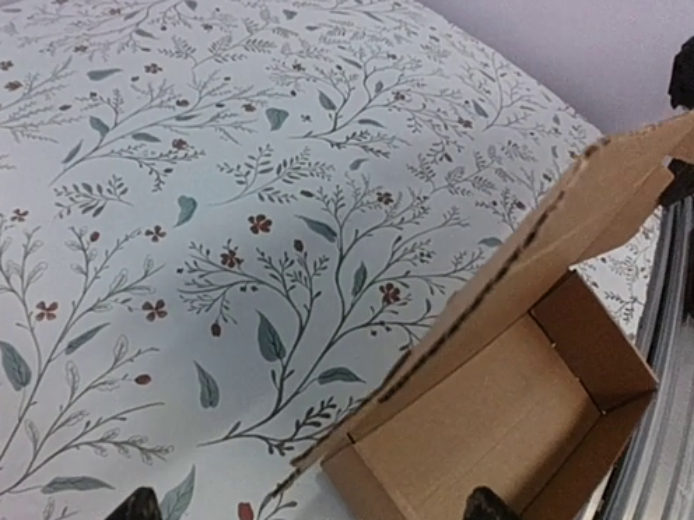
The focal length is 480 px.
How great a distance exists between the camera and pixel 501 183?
0.43 meters

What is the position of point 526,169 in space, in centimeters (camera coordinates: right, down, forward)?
(18.7, -9.3, 46.7)

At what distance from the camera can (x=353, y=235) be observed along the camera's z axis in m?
0.33

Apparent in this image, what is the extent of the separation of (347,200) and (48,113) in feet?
0.81

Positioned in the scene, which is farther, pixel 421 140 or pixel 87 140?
pixel 421 140

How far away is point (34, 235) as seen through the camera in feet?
0.81

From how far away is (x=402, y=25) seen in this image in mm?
605

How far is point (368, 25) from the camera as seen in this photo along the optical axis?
22.36 inches

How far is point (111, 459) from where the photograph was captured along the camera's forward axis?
19.3 centimetres

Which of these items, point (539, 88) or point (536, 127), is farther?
point (539, 88)

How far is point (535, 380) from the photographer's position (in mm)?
295

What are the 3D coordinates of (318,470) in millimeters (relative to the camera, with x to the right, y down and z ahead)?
(-13, 106, 224)

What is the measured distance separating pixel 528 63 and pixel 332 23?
34.6 cm

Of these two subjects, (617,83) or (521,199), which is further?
(617,83)

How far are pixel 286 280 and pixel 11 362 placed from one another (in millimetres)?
167

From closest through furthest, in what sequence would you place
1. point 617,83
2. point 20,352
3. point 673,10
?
1. point 20,352
2. point 673,10
3. point 617,83

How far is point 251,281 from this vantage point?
0.918ft

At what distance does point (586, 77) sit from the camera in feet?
2.10

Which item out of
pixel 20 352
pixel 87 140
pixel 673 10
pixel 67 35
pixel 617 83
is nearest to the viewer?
pixel 20 352

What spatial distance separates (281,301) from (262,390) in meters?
0.06

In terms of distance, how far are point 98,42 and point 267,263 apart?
299mm

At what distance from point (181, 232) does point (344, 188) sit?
130 millimetres

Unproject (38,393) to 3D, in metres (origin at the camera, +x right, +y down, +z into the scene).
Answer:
(-0.153, 0.067, 0.197)
